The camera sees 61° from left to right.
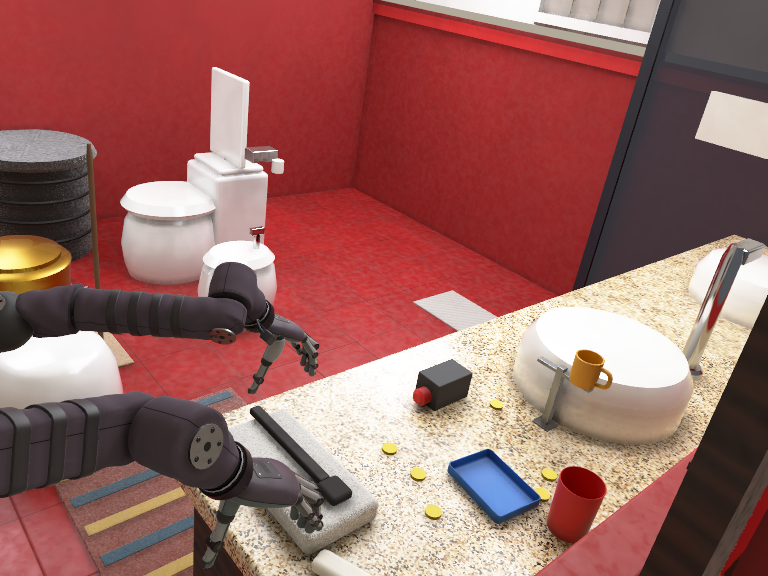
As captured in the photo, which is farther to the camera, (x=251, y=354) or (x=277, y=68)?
(x=277, y=68)

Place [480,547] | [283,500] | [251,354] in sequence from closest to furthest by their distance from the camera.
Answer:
[283,500] < [480,547] < [251,354]

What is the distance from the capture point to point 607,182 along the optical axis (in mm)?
4006

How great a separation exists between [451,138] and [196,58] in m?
1.956

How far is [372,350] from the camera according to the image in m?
3.570

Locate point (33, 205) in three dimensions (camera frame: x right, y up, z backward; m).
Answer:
(-1.990, 0.468, -3.676)

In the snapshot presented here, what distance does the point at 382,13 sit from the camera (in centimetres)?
528.3

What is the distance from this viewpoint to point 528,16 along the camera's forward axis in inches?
169.19

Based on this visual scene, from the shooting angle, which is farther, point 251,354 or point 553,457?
point 251,354

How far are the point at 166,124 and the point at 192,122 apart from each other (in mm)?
199

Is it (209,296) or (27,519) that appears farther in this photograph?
(27,519)

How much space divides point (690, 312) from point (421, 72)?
331.3 cm

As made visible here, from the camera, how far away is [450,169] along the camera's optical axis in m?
5.090

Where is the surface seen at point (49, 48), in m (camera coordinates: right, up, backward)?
(-2.043, 1.463, -3.955)

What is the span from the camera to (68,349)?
8.023 feet

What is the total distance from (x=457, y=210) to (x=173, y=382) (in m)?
2.797

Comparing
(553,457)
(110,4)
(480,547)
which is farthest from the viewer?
(110,4)

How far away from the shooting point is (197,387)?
306.0 cm

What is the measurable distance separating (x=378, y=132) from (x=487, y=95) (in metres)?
1.249

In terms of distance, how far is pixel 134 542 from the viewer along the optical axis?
7.285 ft

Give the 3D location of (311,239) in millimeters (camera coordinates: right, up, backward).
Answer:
(-541, 362, -4829)

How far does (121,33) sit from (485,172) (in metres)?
2.656

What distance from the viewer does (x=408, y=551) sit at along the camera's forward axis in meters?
1.275
